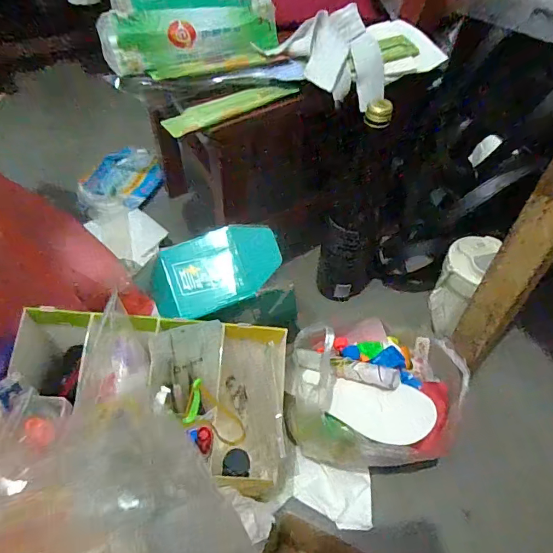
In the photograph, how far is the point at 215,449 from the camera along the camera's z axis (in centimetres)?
45.6

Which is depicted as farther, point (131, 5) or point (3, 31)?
point (3, 31)

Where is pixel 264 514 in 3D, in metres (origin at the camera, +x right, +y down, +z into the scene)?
(-0.014, 0.274, 0.492)

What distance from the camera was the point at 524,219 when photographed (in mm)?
409

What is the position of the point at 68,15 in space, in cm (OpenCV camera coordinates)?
(-47.7, -60.0, 100.1)

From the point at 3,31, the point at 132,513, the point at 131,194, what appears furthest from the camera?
the point at 3,31

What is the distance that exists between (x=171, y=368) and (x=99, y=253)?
20.6 centimetres

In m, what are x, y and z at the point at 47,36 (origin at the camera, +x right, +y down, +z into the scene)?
(-0.537, -0.561, 1.021)

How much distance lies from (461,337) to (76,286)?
487 millimetres

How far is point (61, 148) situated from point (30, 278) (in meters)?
0.786

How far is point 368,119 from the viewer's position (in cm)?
47.6

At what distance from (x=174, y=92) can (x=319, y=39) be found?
0.538ft

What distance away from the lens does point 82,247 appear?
21.33 inches

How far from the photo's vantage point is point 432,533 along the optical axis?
496 millimetres

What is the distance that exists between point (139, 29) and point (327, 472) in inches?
20.24

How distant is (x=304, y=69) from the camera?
0.450 m

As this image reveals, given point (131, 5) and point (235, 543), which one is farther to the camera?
point (235, 543)

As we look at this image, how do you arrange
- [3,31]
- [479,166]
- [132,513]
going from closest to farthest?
[132,513] → [479,166] → [3,31]

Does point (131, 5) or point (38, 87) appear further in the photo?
point (38, 87)

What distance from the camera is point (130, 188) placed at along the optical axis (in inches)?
31.11

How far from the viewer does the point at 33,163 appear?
3.641 feet

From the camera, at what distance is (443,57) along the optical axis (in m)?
0.498

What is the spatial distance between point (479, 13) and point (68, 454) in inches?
26.42
